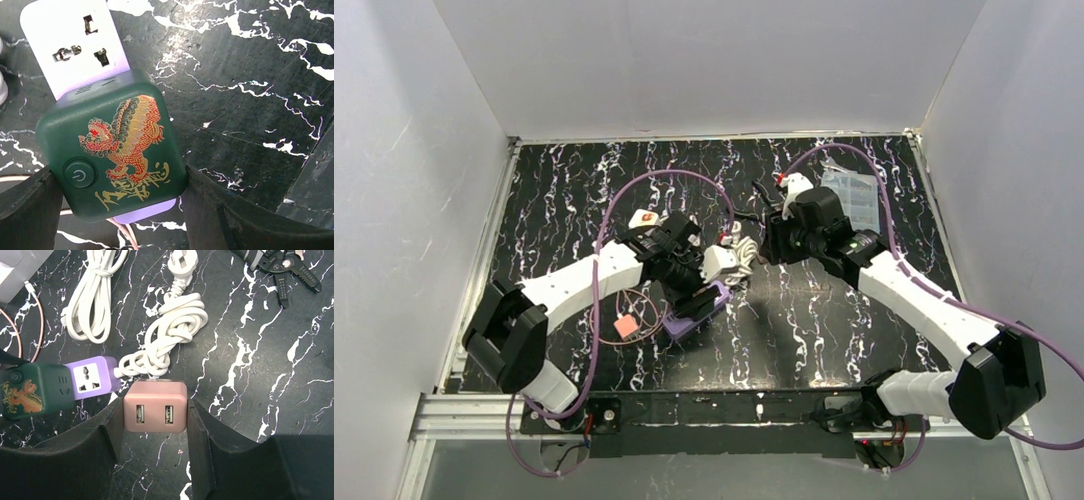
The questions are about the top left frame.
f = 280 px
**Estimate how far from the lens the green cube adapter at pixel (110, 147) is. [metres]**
0.115 metres

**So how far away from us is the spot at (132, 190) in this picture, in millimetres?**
122 millimetres

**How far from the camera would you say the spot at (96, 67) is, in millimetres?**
159 millimetres

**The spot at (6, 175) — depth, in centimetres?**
20.1 centimetres

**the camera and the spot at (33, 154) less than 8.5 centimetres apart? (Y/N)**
N

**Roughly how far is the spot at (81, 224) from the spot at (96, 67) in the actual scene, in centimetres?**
14.3 centimetres

